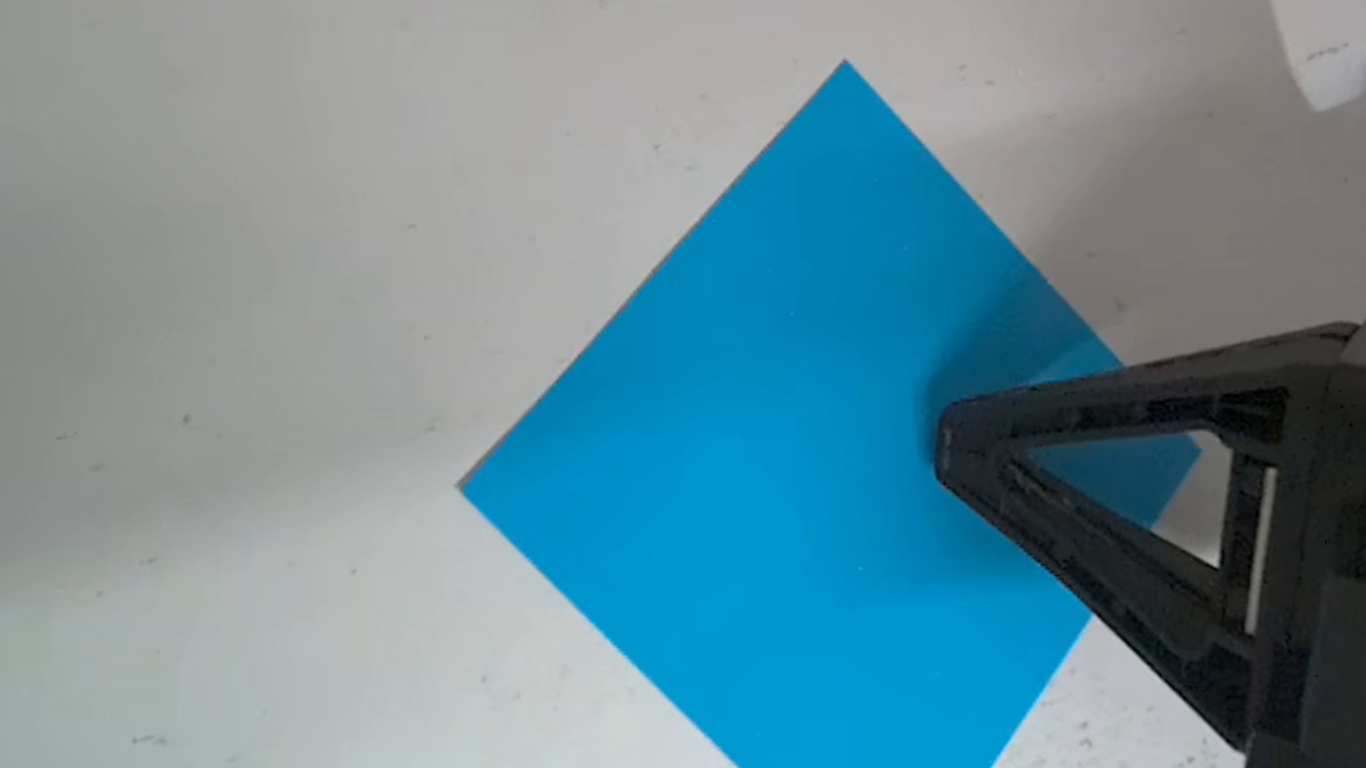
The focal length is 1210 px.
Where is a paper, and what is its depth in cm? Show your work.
Position in the image: (754, 512)
Opposite edges: (651, 276), (1053, 675)
Size in pixels = sqrt((1053 - 651)**2 + (675 - 276)**2) = 566 px
True size ~ 11.7 cm
Distance = focal length * true size / size in pixels = 1210 * 11.7 / 566 = 25.0 cm
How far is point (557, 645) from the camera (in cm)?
22.9
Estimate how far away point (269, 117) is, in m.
0.227
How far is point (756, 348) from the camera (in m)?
0.250
